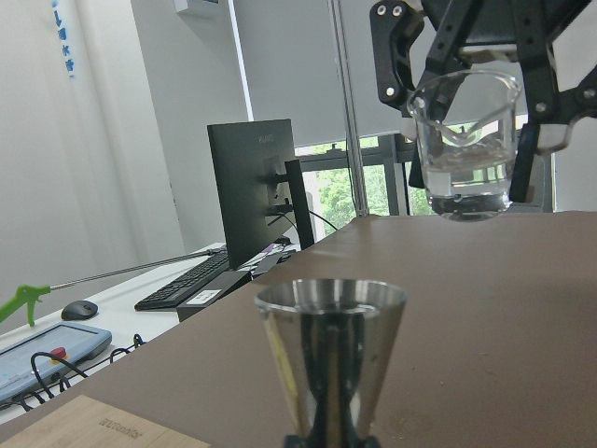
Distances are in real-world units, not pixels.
So how far is the spot at pixel (36,116) from the spot at pixel (29,203)? A rough figure will do.
Answer:
0.51 meters.
is the spot at pixel (268,209) nearer to camera compared to the spot at pixel (465,212)
Yes or no?
Answer:
No.
Distance between the spot at pixel (155,247) and the spot at pixel (67,423) please
A rough figure will do.
Answer:
2.15 meters.
Depth-wise, which is further back, the spot at pixel (36,116) or the spot at pixel (166,392)?
Answer:
The spot at pixel (36,116).
